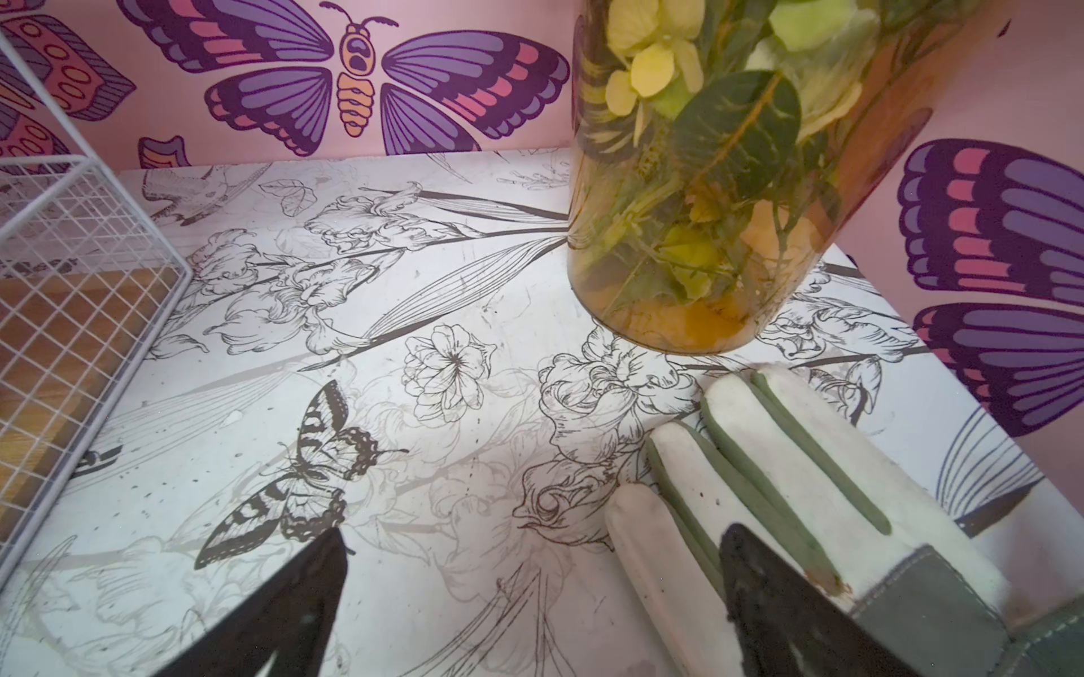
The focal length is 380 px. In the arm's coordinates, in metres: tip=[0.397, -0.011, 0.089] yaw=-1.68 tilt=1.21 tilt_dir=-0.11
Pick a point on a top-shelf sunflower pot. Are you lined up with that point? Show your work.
Top-shelf sunflower pot: at (751, 109)
Going straight down, the gripper lands at: (535, 608)
Error right in the image: about 0.075 m
Error up in the image: about 0.115 m
Image right, in the arm's axes = (cos(yaw), sin(yaw)) = (cos(-1.68), sin(-1.68)) = (-0.109, -0.994)
Image up, in the arm's axes = (-sin(yaw), cos(yaw)) = (0.994, -0.109)
Move = error right * image right + error up * image up = 0.075 * (-0.109, -0.994) + 0.115 * (0.994, -0.109) = (0.106, -0.087) m
Target = tip + move = (0.397, -0.011) + (0.106, -0.087) = (0.503, -0.098) m
Distance to move = sqrt(0.106^2 + (-0.087)^2) = 0.137 m
Lined up (within 0.02 m)? 0.137 >= 0.02, so no
